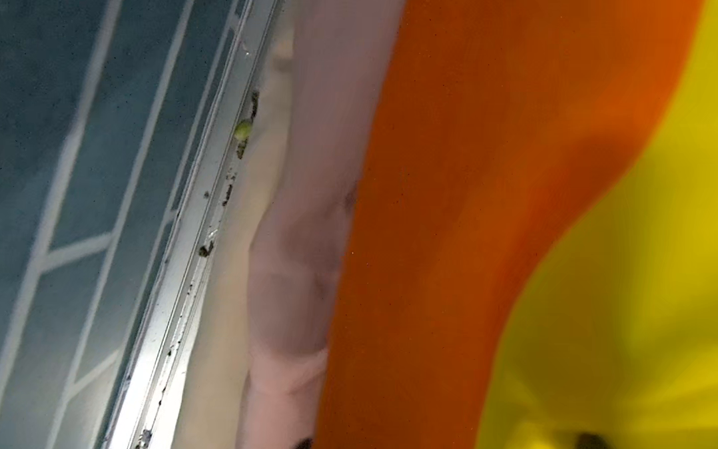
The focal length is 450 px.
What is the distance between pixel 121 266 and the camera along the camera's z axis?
232mm

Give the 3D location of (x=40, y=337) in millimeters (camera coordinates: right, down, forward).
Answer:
(-113, 37, 195)

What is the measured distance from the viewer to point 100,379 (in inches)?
9.86

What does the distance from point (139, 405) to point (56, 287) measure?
0.111 m

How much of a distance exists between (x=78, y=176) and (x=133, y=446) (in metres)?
0.169

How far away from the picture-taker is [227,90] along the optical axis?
249 millimetres

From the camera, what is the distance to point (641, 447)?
0.303ft

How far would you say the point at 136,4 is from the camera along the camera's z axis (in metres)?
0.164

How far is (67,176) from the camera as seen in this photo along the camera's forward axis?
170 mm

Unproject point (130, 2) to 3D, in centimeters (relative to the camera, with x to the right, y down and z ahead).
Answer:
(-7.2, -6.9, 16.1)

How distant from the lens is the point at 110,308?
0.775 feet

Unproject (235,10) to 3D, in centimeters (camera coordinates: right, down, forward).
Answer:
(-5.7, -9.8, 22.9)

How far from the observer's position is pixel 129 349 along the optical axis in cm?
26.7

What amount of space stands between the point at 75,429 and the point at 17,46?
0.592 feet

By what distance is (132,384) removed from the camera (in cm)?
27.5
